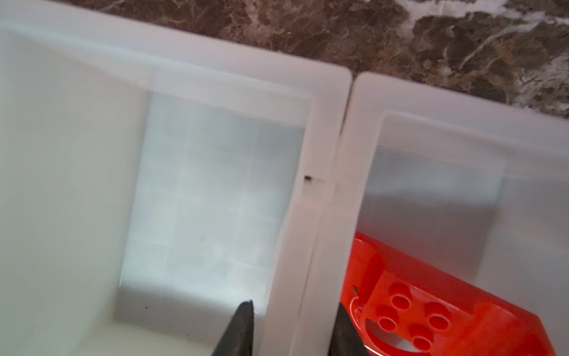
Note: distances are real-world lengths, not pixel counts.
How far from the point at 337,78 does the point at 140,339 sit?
0.19 meters

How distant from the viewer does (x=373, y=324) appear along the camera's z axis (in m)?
0.11

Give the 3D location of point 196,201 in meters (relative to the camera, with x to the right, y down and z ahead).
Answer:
(-0.055, 0.014, 0.156)

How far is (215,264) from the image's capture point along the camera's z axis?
15.9cm

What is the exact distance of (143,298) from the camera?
16.4cm

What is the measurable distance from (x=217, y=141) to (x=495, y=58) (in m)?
0.17

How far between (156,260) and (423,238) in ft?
0.56

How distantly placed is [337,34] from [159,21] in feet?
0.36

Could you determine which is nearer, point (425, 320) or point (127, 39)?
point (127, 39)

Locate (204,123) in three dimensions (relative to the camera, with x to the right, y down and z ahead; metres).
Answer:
(-0.050, -0.031, 0.151)

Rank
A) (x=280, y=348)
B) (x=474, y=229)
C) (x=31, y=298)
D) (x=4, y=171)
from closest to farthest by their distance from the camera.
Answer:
(x=280, y=348), (x=4, y=171), (x=31, y=298), (x=474, y=229)

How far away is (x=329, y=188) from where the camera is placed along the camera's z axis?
0.07 meters

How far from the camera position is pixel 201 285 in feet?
0.53

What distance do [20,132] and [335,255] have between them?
13.2 centimetres

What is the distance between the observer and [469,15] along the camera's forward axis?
139 mm

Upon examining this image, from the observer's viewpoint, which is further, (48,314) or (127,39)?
(48,314)

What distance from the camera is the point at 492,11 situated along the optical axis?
0.14 m

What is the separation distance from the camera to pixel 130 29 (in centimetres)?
8.1

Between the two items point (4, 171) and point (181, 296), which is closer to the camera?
point (4, 171)

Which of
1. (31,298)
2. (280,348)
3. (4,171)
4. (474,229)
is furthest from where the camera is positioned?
(474,229)

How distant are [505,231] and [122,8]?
0.878ft

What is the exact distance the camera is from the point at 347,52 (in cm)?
14.5

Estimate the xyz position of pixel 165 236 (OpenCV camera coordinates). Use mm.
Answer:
(-77, 35, 159)
